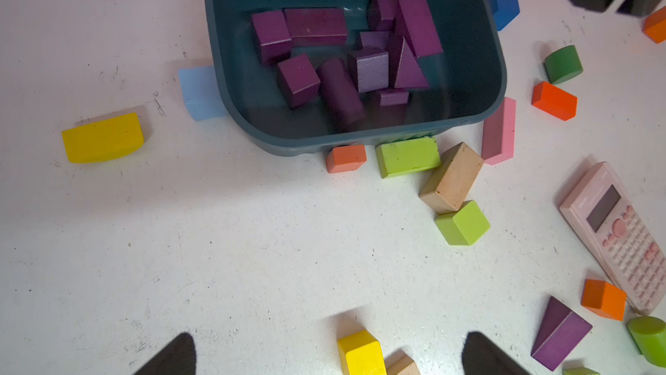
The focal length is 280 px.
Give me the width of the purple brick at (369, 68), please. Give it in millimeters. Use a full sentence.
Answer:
The real-world width of the purple brick at (369, 68) is close to 35 mm.
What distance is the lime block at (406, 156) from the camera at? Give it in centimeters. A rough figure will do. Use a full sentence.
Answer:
The z-distance from the camera to the lime block at (406, 156) is 27 cm.
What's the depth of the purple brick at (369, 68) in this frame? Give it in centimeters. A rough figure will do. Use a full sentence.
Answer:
The purple brick at (369, 68) is at a depth of 25 cm.
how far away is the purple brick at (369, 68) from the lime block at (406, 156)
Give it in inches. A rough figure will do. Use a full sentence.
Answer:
In the real scene, the lime block at (406, 156) and the purple brick at (369, 68) are separated by 3 in, point to point.
